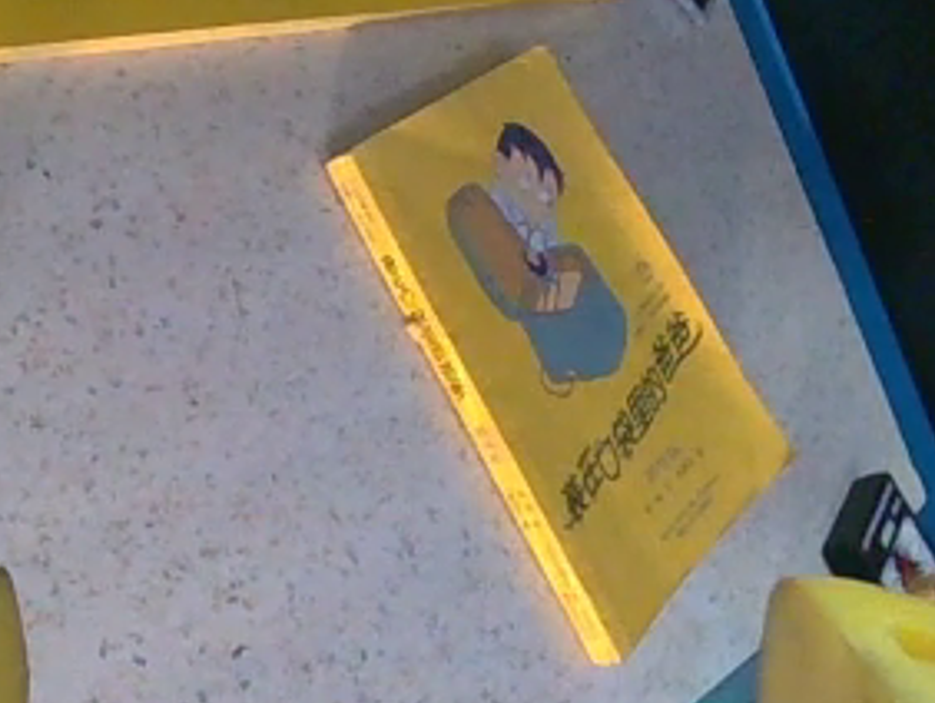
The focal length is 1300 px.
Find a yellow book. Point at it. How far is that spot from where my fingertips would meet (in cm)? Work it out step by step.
Where the fingertips would meet: pixel (388, 641), depth ≈ 9.3 cm
Yellow book: pixel (624, 436), depth ≈ 50.7 cm
Forward = object depth − fingertip depth = 50.7 − 9.3 = 41.4 cm
Right of the fingertips ≈ 9.8 cm
Down from the fingertips ≈ 7.1 cm
Straight-line distance = √(forward² + right² + down²) = √(41.4² + 9.8² + 7.1²) = 43.1 cm
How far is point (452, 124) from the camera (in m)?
0.506
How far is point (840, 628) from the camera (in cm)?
7.9
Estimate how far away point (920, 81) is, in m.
0.763
